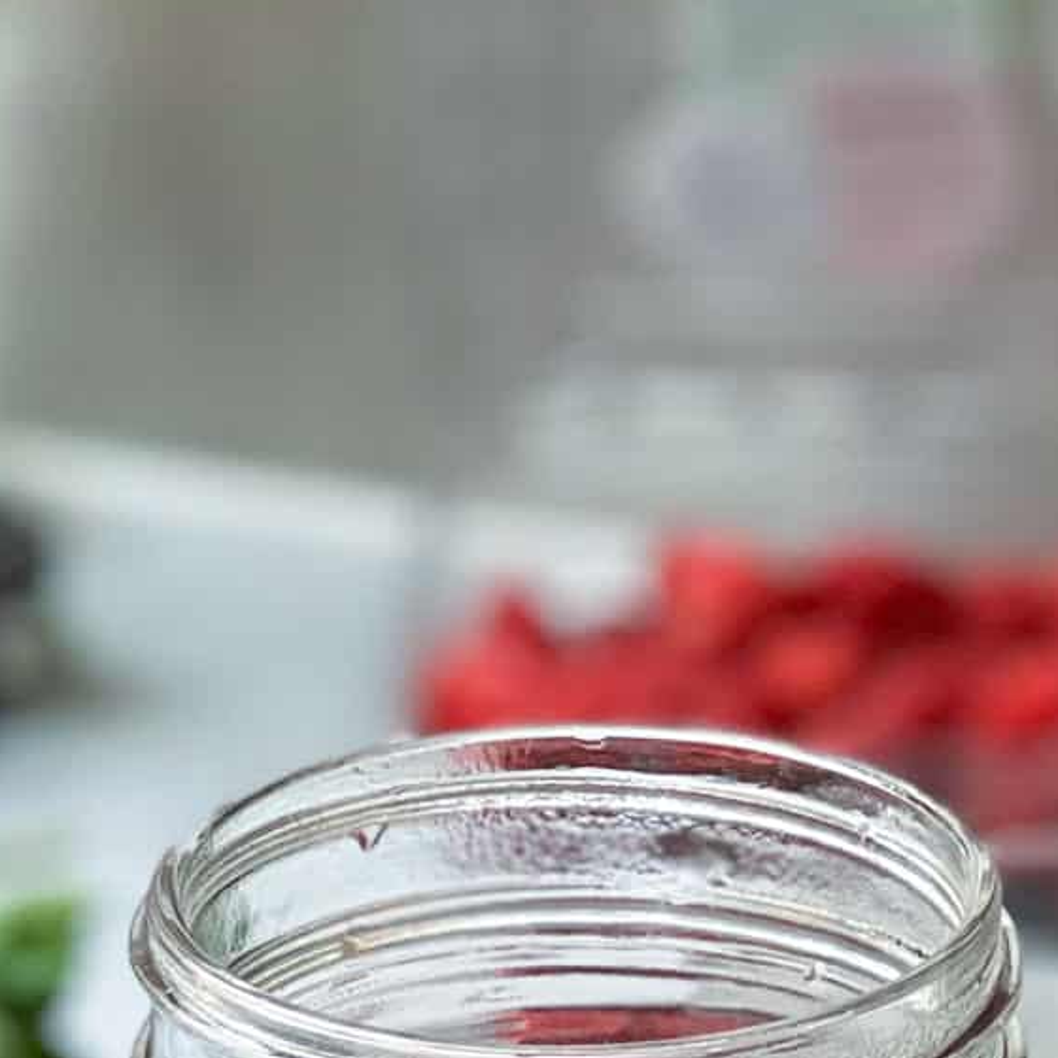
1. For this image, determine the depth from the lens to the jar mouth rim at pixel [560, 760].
0.656 meters
